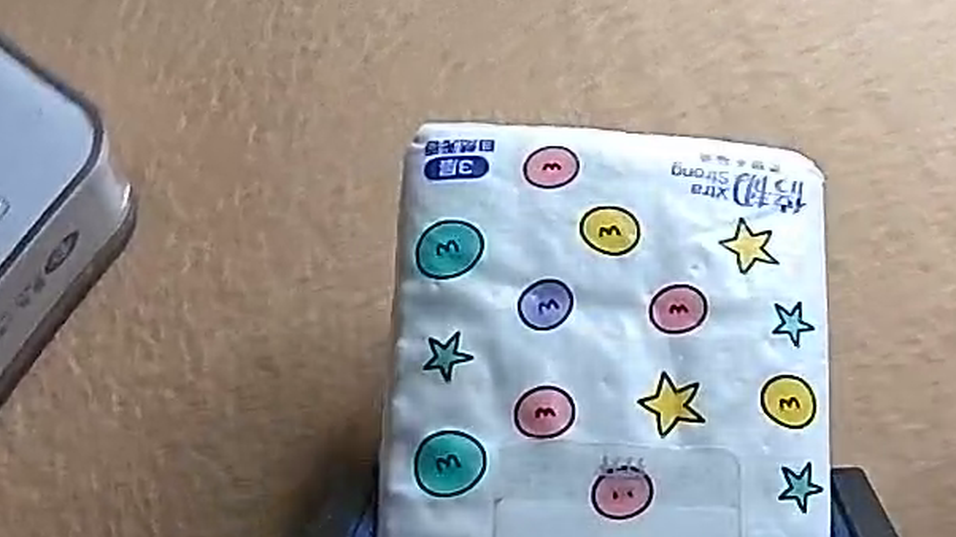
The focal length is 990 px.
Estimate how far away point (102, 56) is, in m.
0.171
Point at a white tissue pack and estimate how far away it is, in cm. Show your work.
Location: (604, 444)
Endpoints: (385, 432), (828, 432)
Span in the image = 828 - 385 = 443 px
Physical span ≈ 4.9 cm
Depth = focal length · physical span / span in the image = 990 · 4.9 / 443 = 11.0 cm
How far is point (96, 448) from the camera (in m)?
0.140
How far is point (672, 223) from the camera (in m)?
0.115
